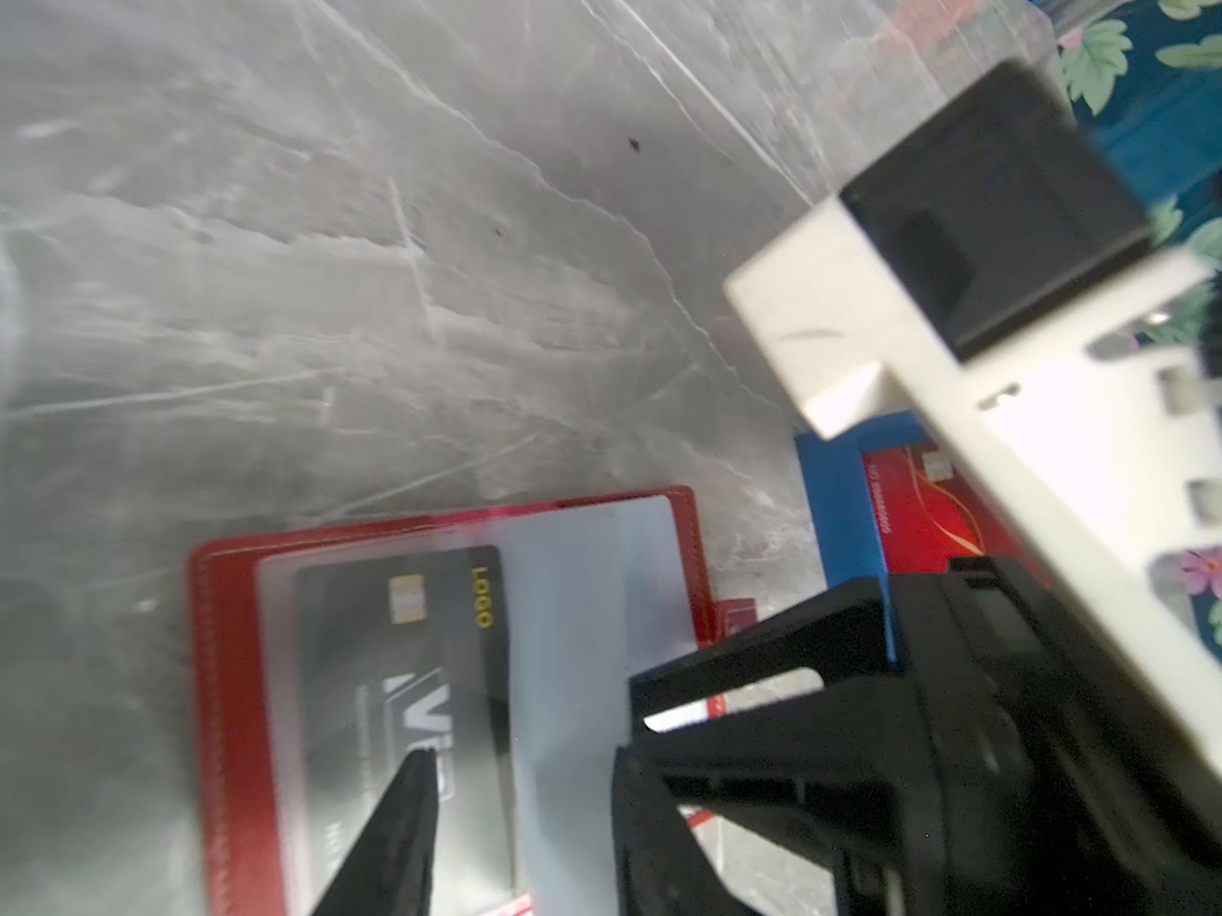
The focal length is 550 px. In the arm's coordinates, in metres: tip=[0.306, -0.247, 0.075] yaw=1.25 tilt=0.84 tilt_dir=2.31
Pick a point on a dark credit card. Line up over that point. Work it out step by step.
Dark credit card: pixel (404, 638)
Spot straight below the gripper: (529, 782)
Offset right in the image ≈ -0.005 m
Offset up in the image ≈ 0.021 m
Image right, in the arm's axes = (cos(yaw), sin(yaw)) = (cos(1.25), sin(1.25)) = (0.315, 0.949)
Image up, in the arm's axes = (-sin(yaw), cos(yaw)) = (-0.949, 0.315)
Move = offset right × image right + offset up × image up = -0.005 × (0.315, 0.949) + 0.021 × (-0.949, 0.315) = (-0.022, 0.002) m
Goal = tip + move = (0.306, -0.247) + (-0.022, 0.002) = (0.284, -0.245) m
Length of the move = √((-0.022)² + 0.002²) = 0.022 m
Lined up before the move (within 0.02 m)? 0.022 ≥ 0.02, so no
